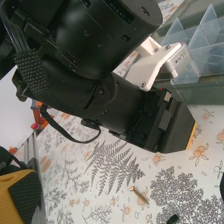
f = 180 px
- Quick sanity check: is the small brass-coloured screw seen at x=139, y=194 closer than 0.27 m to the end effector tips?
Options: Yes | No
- Yes
